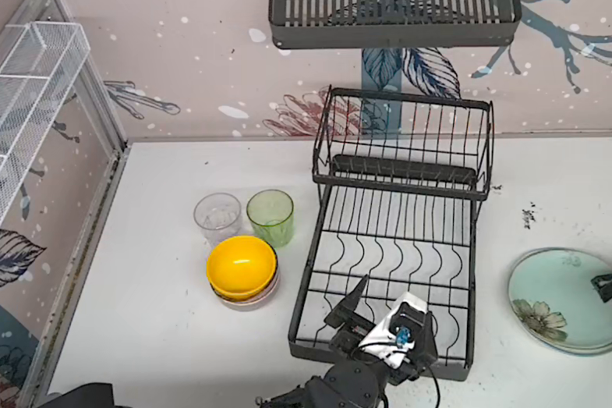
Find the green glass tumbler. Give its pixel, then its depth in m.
(270, 213), 1.058 m
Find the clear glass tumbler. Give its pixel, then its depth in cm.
(217, 215), 106.8 cm
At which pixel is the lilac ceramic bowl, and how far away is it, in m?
(265, 294), 0.914 m
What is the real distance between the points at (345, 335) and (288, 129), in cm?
68.2
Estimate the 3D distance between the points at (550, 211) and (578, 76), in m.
0.292
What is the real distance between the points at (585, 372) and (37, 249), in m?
0.948
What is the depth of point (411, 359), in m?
0.724
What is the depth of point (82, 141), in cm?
115.8
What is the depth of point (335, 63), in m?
1.144
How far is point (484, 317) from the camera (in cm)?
95.1
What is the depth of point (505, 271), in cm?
102.0
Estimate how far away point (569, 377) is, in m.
0.905
